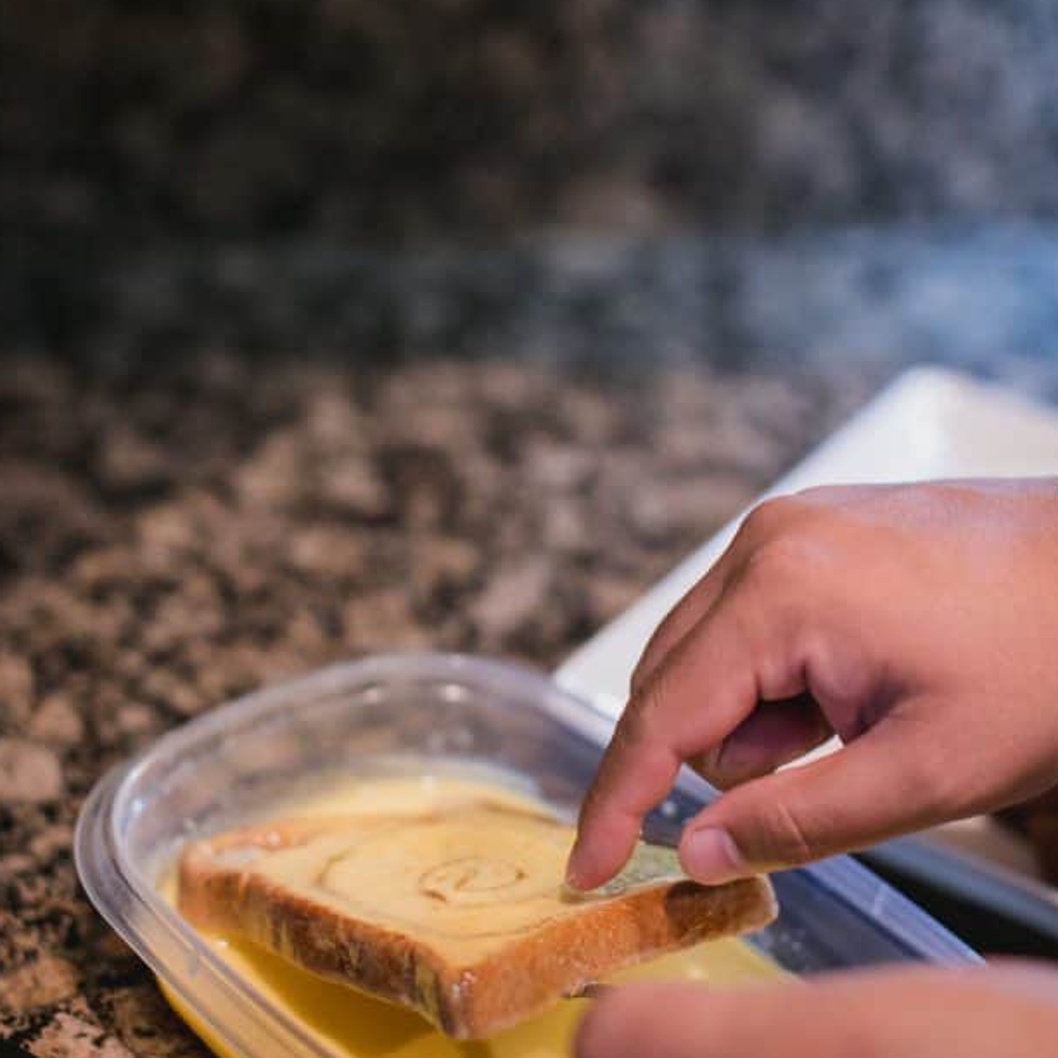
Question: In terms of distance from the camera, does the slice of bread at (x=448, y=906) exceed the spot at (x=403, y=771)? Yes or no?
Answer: no

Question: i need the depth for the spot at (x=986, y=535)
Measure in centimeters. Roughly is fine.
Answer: around 54 cm

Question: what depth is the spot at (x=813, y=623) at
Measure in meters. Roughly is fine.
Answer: around 0.53 m

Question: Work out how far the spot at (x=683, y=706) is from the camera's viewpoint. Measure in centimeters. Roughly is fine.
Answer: around 53 cm

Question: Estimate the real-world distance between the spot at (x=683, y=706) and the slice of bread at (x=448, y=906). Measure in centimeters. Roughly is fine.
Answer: around 7 cm

